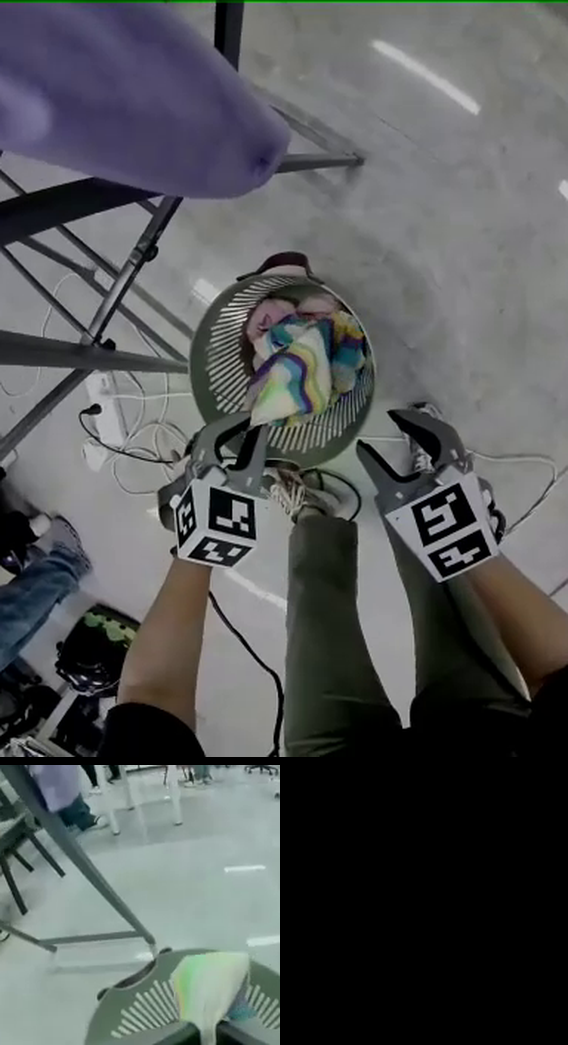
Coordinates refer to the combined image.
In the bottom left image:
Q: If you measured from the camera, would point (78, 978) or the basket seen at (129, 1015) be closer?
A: basket seen at (129, 1015)
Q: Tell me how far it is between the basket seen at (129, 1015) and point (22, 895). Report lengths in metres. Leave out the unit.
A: 1.258
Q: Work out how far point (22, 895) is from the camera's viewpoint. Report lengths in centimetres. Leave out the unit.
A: 131.2
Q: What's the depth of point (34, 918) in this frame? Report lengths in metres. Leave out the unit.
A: 1.079
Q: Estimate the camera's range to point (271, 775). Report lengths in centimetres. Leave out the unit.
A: 280.0
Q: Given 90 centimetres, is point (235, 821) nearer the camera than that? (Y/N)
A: N
